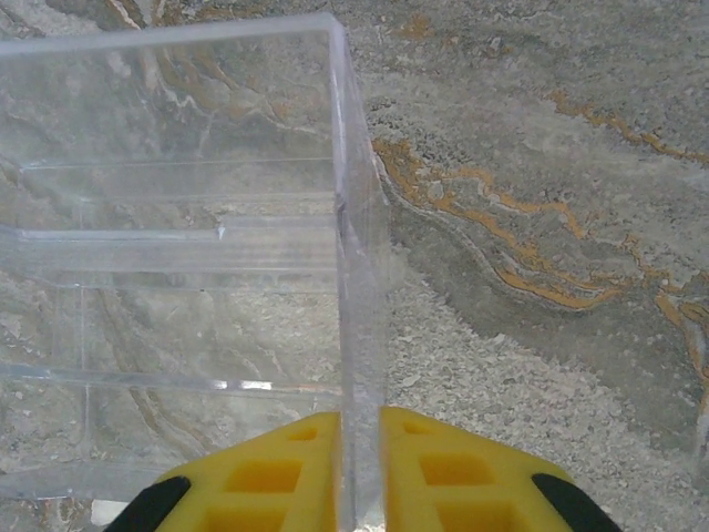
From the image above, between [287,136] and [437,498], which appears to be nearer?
[437,498]

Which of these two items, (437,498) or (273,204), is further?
(273,204)

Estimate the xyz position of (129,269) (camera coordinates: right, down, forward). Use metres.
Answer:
(-0.078, 0.001, 0.148)

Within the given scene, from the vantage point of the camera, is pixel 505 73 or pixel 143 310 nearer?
pixel 505 73

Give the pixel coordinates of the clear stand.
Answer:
(166, 222)

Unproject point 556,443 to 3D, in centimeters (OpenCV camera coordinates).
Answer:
(6.0, 5.3, 12.7)

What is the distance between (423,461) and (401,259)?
0.07 metres

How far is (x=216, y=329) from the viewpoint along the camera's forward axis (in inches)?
5.65

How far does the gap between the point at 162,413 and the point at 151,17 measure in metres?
0.13

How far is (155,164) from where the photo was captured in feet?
0.47

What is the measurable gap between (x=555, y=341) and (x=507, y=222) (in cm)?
3.8

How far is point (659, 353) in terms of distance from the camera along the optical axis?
12.2 cm

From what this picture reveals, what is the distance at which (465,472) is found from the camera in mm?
72

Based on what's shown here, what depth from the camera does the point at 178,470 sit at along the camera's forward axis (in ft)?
0.22

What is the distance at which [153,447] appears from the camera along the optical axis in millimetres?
148

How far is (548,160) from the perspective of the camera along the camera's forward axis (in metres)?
0.12

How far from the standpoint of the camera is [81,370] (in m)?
0.15

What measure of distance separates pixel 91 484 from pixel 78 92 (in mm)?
139
